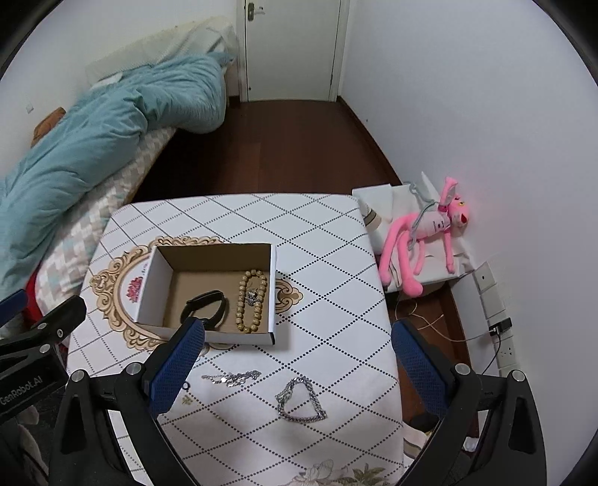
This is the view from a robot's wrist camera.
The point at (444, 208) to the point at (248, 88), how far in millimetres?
2008 mm

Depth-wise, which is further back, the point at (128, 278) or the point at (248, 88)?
the point at (248, 88)

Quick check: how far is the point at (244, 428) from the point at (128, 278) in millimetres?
318 mm

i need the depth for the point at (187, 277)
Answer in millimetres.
346 mm

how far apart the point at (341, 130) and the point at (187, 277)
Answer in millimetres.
1624 mm

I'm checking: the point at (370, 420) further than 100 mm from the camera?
yep

